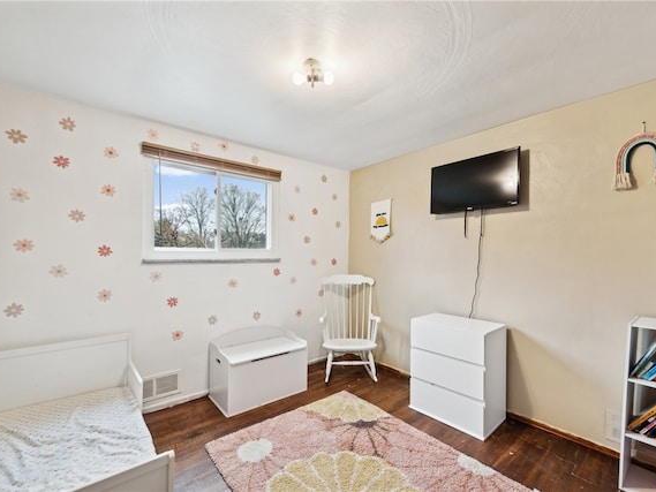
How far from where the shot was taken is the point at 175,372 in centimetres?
246

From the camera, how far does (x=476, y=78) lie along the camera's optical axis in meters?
1.72

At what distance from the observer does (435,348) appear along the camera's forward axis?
90.2 inches

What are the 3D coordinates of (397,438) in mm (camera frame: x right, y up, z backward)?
(467, -1294, -2010)

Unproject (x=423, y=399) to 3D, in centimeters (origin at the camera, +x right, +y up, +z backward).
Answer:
(76, -121, -236)

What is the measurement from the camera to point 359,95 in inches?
76.1

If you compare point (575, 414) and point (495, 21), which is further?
point (575, 414)

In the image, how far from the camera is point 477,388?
2.05 m

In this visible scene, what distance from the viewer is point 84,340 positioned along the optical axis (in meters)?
2.04

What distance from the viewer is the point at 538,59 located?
1533 mm

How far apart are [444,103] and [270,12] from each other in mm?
1265

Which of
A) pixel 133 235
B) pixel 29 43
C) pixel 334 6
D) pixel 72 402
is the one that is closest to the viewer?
pixel 334 6

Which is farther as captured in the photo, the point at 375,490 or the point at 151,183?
the point at 151,183

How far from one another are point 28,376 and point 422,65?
2934 mm

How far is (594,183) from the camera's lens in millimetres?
1897

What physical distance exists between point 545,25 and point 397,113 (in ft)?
3.22

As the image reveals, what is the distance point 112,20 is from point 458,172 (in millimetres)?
2406

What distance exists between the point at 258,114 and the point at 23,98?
1424 millimetres

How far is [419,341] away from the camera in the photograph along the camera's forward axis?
2.39 metres

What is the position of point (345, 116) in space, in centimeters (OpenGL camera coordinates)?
(13, 97, -225)

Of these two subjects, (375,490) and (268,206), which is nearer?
(375,490)

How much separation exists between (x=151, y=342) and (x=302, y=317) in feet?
4.64

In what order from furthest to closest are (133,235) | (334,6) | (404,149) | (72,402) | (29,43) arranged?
(404,149)
(133,235)
(72,402)
(29,43)
(334,6)
